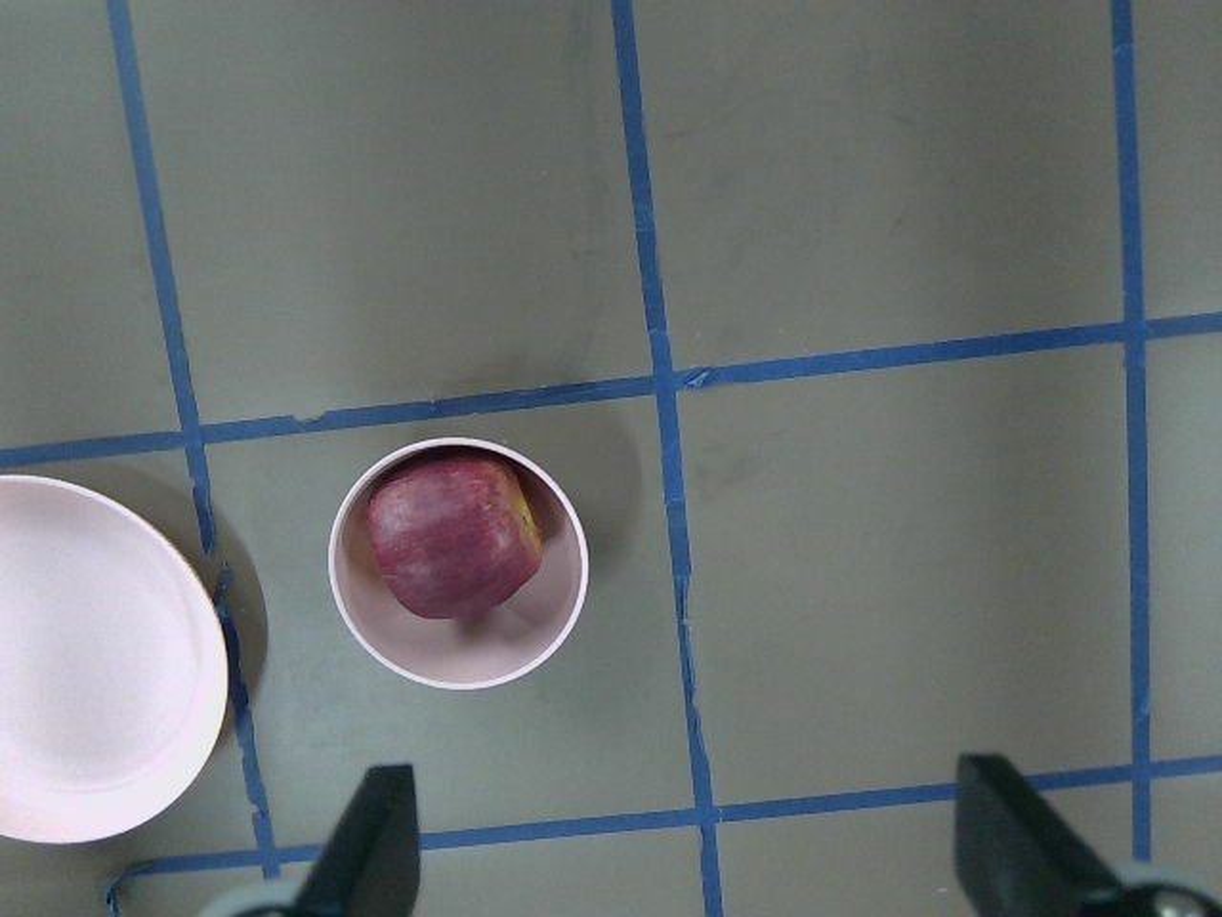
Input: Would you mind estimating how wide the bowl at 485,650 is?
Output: 11.9 cm
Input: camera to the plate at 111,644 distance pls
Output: 46.4 cm
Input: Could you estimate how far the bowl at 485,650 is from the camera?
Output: 43.7 cm
